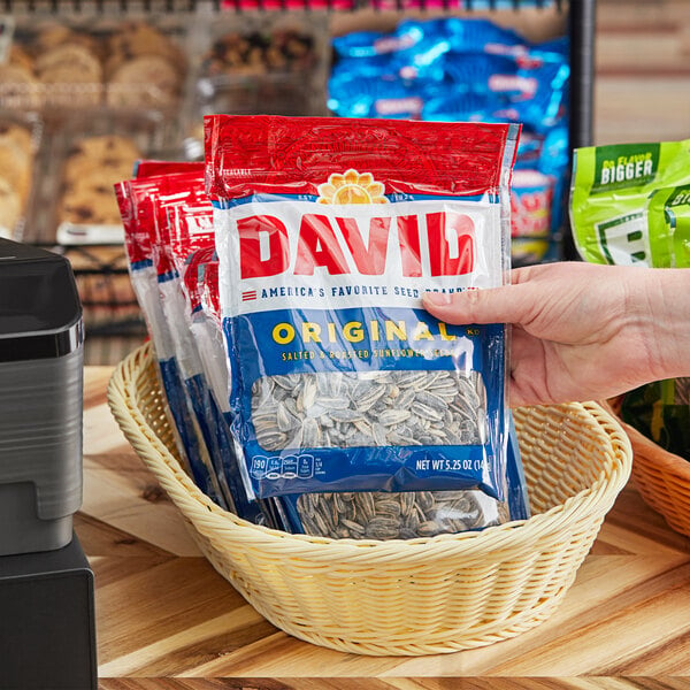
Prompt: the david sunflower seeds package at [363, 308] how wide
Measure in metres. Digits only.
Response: 0.133

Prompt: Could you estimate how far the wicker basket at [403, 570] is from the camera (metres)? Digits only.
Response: 0.663

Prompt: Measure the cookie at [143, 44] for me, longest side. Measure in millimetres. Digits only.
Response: 78

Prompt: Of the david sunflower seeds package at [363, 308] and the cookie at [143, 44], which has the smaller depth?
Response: david sunflower seeds package

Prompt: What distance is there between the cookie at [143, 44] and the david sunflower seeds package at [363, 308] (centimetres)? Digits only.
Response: 95.5

